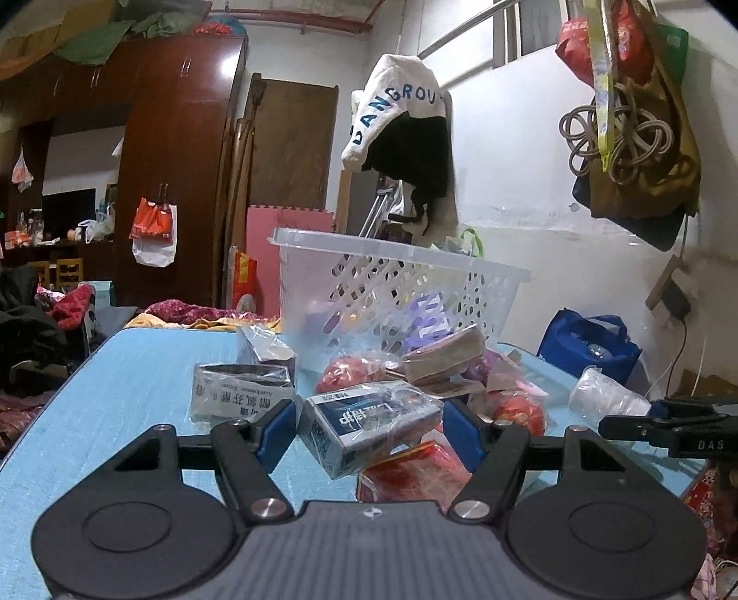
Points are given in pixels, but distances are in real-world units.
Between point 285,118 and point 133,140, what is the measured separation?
4.352 feet

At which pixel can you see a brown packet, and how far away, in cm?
(443, 360), 23.7 cm

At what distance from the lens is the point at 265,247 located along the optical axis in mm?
2701

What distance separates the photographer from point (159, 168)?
74.21 inches

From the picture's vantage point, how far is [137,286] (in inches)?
80.68

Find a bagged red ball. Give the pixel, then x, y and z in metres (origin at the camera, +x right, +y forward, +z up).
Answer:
(351, 374), at (-0.012, 0.226, -0.030)

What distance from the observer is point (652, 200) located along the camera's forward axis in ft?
1.328

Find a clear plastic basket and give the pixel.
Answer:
(397, 251)

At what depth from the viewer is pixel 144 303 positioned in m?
2.094

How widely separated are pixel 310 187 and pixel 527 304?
2.366 m

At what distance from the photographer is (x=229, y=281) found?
2.438 meters

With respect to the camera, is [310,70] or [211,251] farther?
[310,70]

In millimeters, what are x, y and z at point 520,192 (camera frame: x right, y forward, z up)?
(505, 1003, 455)

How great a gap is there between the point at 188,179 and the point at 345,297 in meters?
2.316

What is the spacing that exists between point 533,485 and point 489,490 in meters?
0.164

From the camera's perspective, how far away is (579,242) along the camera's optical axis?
79.5 centimetres

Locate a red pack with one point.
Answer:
(411, 471)

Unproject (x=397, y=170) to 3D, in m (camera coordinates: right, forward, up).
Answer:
(0.115, 1.300, 0.648)

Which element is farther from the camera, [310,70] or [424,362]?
[310,70]

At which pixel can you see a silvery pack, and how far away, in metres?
(240,393), 0.217 metres

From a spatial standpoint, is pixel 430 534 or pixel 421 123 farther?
pixel 421 123

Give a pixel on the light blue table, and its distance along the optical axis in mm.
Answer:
(116,393), 214 mm

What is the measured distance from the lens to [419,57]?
128.7cm
